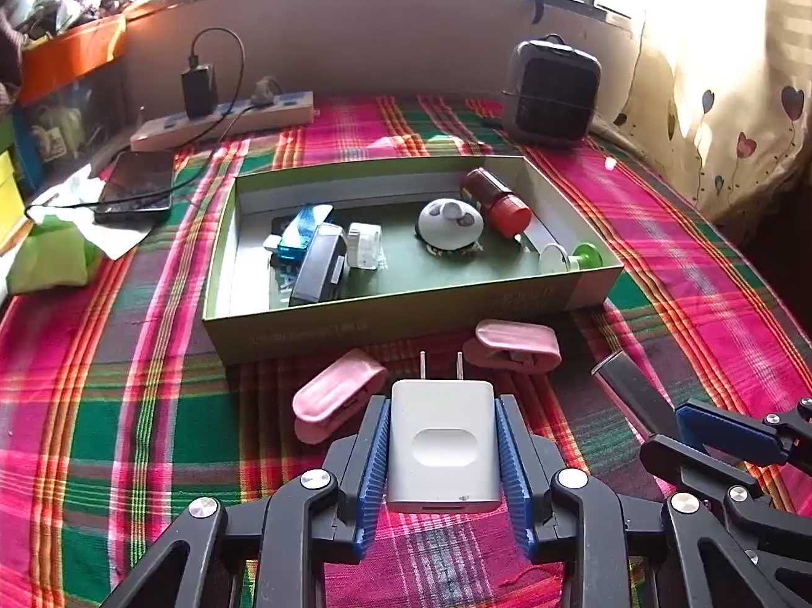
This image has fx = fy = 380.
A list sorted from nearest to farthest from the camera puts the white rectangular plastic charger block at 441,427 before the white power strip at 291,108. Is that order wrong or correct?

correct

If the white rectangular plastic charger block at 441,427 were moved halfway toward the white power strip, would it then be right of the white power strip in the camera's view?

yes

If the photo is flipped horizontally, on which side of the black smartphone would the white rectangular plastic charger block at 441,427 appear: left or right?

left

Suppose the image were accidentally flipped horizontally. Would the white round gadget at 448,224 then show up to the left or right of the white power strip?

left

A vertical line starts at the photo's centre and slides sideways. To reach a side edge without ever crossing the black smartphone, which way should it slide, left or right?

right

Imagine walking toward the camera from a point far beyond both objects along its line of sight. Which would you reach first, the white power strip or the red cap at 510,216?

the white power strip

